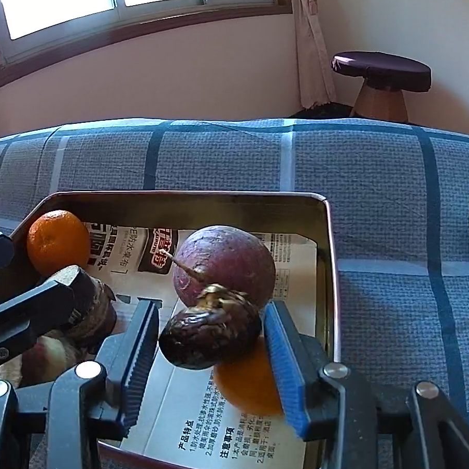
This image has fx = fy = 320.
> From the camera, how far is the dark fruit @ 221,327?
0.103 metres
